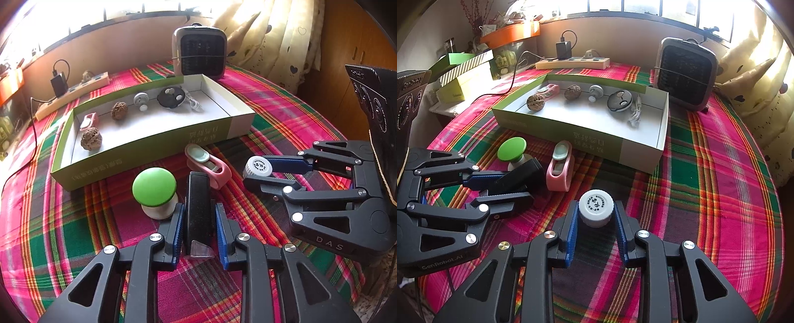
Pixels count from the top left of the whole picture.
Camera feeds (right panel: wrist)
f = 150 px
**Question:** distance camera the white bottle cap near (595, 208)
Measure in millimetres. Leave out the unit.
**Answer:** 112

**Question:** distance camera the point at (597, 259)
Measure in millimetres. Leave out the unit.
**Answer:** 102

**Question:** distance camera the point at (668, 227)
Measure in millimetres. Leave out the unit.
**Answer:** 116

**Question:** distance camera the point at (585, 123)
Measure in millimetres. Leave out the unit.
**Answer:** 205

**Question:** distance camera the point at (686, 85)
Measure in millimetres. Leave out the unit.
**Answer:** 208

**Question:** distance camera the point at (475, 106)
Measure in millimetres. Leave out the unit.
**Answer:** 290

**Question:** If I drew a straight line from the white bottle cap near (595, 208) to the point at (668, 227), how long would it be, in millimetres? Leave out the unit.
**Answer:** 68

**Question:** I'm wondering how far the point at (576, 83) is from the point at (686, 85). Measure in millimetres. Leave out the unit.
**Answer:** 206

